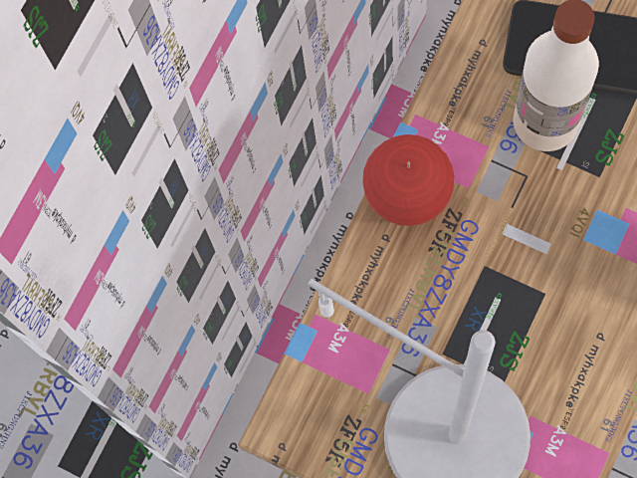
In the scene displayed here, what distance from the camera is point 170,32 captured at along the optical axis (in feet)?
3.91

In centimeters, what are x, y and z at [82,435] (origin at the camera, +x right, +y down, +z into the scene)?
(-33.4, 27.8, 214.7)

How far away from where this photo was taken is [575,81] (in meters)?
1.23

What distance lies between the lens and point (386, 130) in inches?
88.48

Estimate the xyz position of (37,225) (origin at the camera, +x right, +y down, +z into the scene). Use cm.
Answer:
(-20.3, -1.0, 109.8)

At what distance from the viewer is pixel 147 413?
169.8cm

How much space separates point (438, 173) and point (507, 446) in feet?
0.79

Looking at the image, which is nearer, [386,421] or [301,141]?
[386,421]

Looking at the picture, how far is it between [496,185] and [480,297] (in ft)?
0.34

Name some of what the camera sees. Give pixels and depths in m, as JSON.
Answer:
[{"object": "bottle", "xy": [557, 80], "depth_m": 1.233}]

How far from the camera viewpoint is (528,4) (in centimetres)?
141.2

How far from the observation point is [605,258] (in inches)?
53.23

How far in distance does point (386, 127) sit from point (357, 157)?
0.06 m

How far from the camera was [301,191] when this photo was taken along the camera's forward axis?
1.97 m

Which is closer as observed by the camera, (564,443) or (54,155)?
(54,155)

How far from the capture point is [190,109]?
1335 millimetres

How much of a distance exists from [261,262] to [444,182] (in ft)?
2.12

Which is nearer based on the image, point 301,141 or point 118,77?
point 118,77
